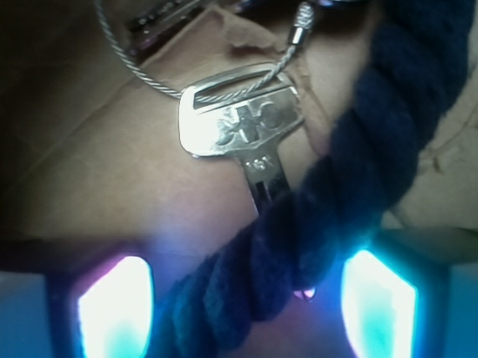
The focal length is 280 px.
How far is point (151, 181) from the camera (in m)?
0.067
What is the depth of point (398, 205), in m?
0.065
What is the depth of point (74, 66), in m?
0.065
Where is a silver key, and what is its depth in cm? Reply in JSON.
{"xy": [244, 130], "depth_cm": 6.4}
